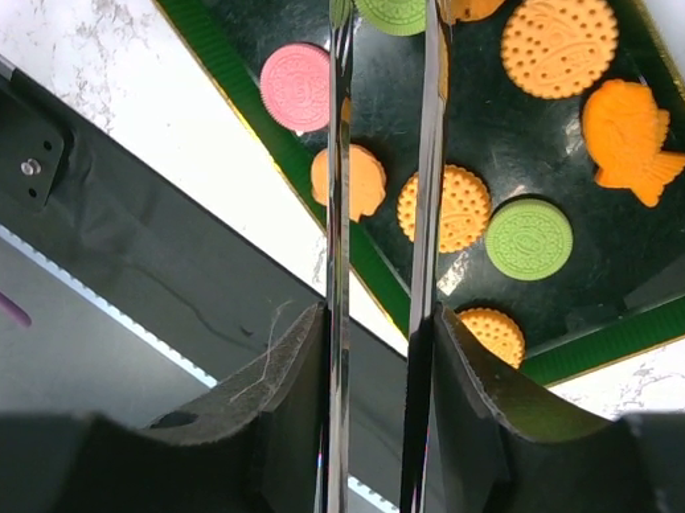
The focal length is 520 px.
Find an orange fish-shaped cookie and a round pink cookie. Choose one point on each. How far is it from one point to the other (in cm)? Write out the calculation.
Orange fish-shaped cookie: pixel (623, 126), depth ≈ 22.6 cm
Round pink cookie: pixel (295, 73), depth ≈ 26.4 cm
Offset in the image plane ≈ 15.5 cm
Depth offset = 26.4 - 22.6 = 3.8 cm
Total distance = √(offset in the image plane² + depth offset²) = √(15.5² + 3.8²) = 16.0 cm
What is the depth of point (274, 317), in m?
0.344
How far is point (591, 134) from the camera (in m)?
0.232
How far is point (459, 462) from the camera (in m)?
0.091
